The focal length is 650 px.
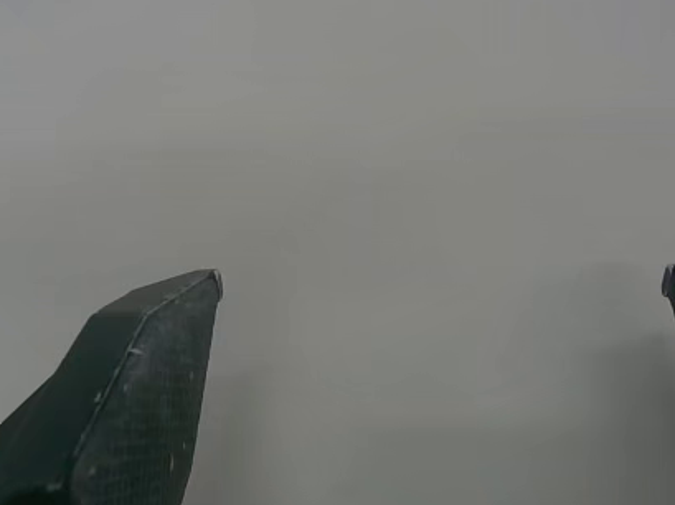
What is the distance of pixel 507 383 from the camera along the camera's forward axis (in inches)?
4.06

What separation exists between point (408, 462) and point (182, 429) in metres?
0.037

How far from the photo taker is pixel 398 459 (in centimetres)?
10.1

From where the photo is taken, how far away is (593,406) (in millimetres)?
97

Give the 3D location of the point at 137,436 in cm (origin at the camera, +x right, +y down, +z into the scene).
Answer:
(-2.1, 1.9, 6.9)

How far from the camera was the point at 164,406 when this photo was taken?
76 mm

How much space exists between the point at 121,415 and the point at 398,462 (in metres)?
0.049

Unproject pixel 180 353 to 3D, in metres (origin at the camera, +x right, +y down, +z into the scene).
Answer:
(-0.020, 0.013, 0.083)

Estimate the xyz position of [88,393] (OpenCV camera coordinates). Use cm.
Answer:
(-2.4, 1.4, 6.3)

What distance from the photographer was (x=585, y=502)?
9.1 centimetres

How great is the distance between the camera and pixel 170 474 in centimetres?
7.7

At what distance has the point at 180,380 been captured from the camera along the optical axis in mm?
83

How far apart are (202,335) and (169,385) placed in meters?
0.015

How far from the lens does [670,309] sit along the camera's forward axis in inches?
3.93

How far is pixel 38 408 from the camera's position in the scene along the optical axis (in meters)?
0.063
